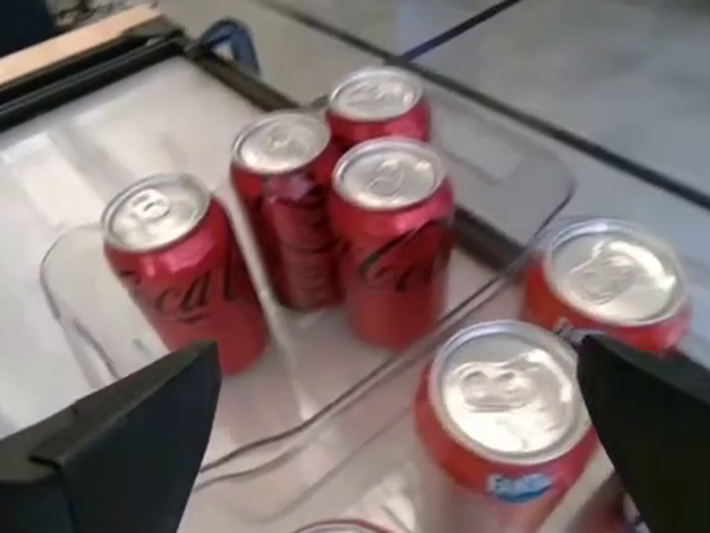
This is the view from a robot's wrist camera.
[request] Pushing it away from the image centre, which direction does the orange-red cans @ (507, 398) go: left or right?
a) right
b) left
[reply] a
[request] Would sliding the orange-red cans @ (507, 398) a little rightward in the image bring it nearer to the red cans @ (389, 233)?
a) no
b) yes
[reply] a
[request] If fog creeps into the image from the top edge, which of the orange-red cans @ (507, 398) or the red cans @ (389, 233) is swallowed first?
a) the red cans
b) the orange-red cans
[reply] a
